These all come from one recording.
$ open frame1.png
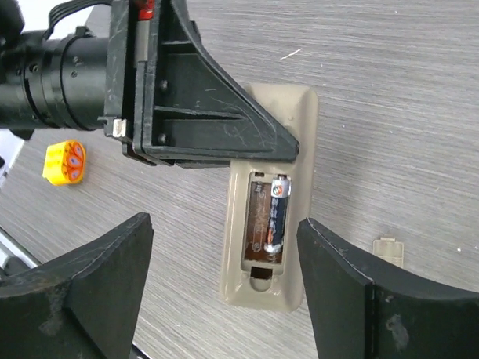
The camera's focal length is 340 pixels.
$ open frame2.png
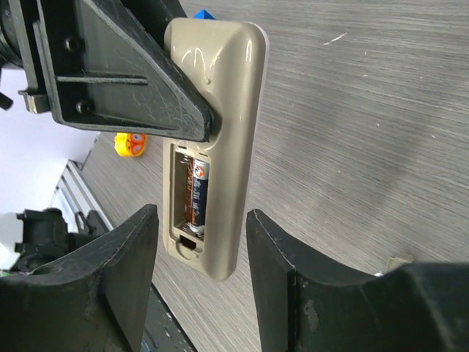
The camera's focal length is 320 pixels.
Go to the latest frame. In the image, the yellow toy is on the left.
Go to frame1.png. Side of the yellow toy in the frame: left.
